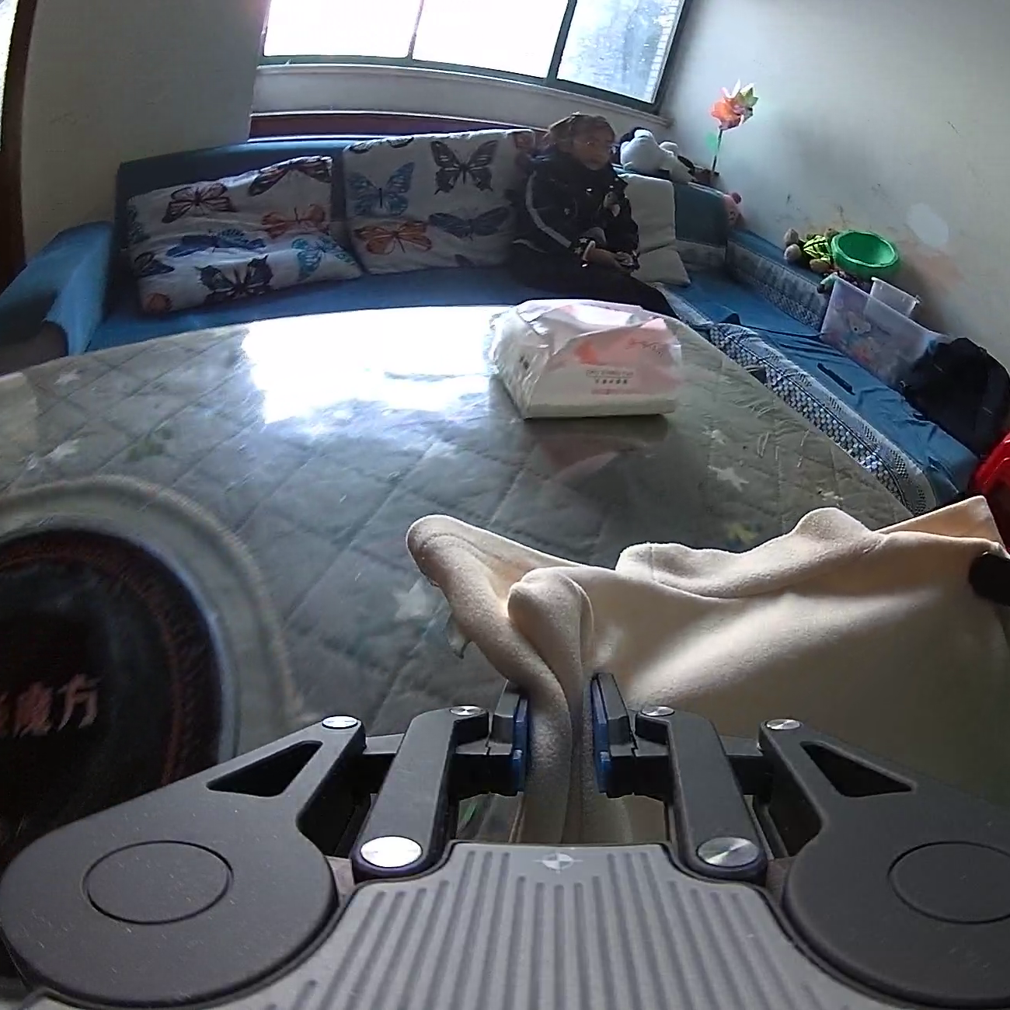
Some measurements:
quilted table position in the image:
x=370, y=466
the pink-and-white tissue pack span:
0.137 meters
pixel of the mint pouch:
not visible
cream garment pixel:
x=774, y=621
